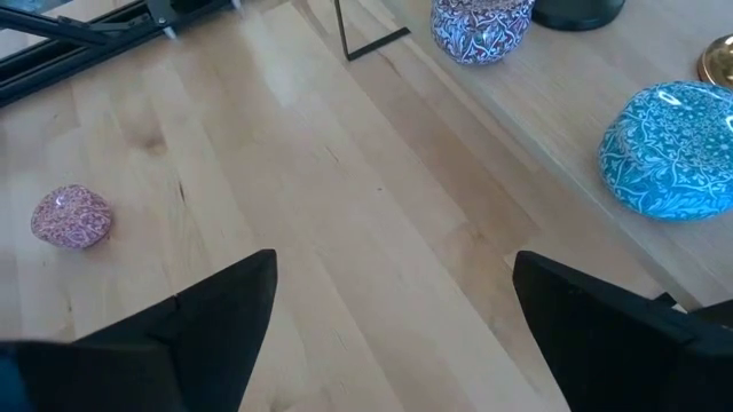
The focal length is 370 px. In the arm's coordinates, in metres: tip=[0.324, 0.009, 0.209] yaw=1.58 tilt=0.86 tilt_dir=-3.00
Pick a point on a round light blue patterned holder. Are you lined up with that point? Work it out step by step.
Round light blue patterned holder: pixel (665, 152)
Where the gripper would land, going straight down: (419, 356)
Gap right in the picture ≈ 0.114 m
Gap up in the picture ≈ 0.060 m
Picture right, in the arm's axes = (cos(yaw), sin(yaw)) = (cos(1.58), sin(1.58)) = (-0.009, 1.000)
Picture up, in the arm's axes = (-sin(yaw), cos(yaw)) = (-1.000, -0.009)
Move = gap right * picture right + gap up * picture up = 0.114 * (-0.009, 1.000) + 0.060 * (-1.000, -0.009) = (-0.061, 0.113) m
New position = tip + move = (0.324, 0.009) + (-0.061, 0.113) = (0.263, 0.122) m
Length of the move = sqrt((-0.061)^2 + 0.113^2) = 0.128 m
Lined up (within 0.02 m)? 0.128 >= 0.02, so no
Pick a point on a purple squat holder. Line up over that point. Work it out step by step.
Purple squat holder: pixel (479, 26)
Where the gripper would land, going straight down: (419, 356)
Gap right in the picture ≈ 0.049 m
Gap up in the picture ≈ 0.159 m
Picture right, in the arm's axes = (cos(yaw), sin(yaw)) = (cos(1.58), sin(1.58)) = (-0.009, 1.000)
Picture up, in the arm's axes = (-sin(yaw), cos(yaw)) = (-1.000, -0.009)
Move = gap right * picture right + gap up * picture up = 0.049 * (-0.009, 1.000) + 0.159 * (-1.000, -0.009) = (-0.159, 0.048) m
New position = tip + move = (0.324, 0.009) + (-0.159, 0.048) = (0.165, 0.057) m
Length of the move = sqrt((-0.159)^2 + 0.048^2) = 0.166 m
Lined up already (within 0.02 m)? 0.166 >= 0.02, so no
